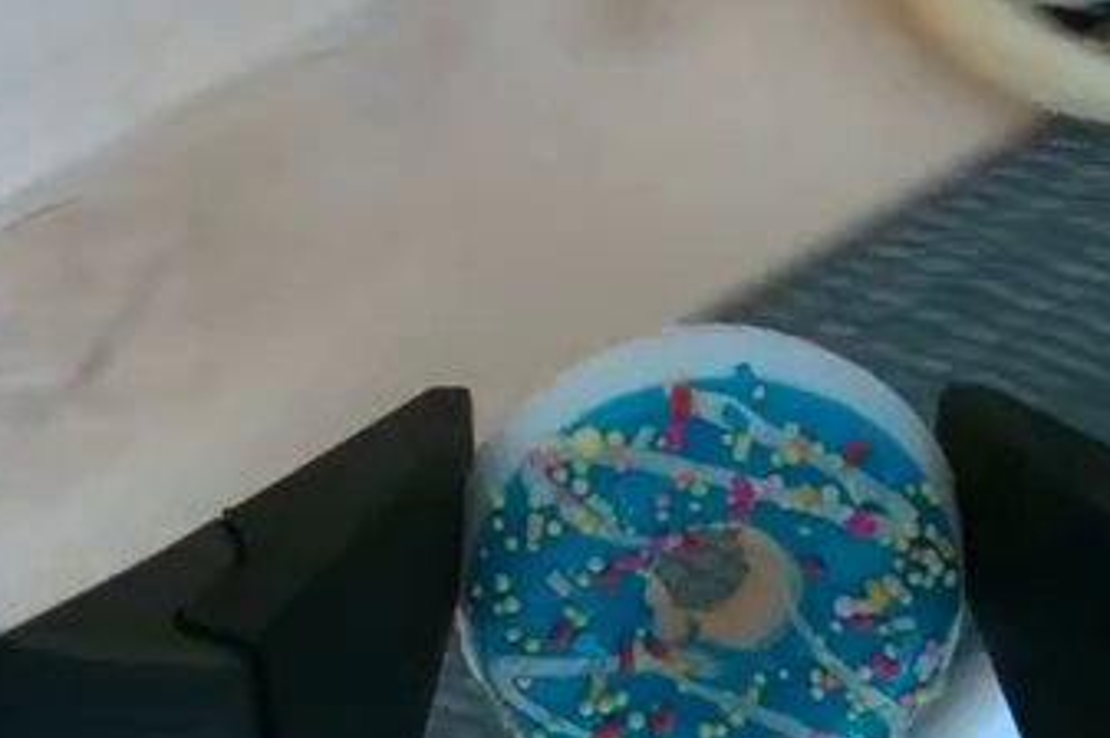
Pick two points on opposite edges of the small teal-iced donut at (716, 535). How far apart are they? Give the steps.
Physical size ≈ 4.2 cm
Opposite edges: (464, 562), (955, 584)
Size in the image = √((955 - 464)² + (584 - 562)²) = 491 px
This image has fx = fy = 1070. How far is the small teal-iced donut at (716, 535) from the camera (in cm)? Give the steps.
Depth = focal length × physical size / size in the image = 1070 × 4.2 / 491 = 9.2 cm
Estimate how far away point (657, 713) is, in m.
0.094
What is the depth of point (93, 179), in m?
0.165
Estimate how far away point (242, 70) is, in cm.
16.6
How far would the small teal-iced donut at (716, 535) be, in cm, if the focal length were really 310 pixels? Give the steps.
Depth = focal length × physical size / size in the image = 310 × 4.2 / 491 = 2.7 cm
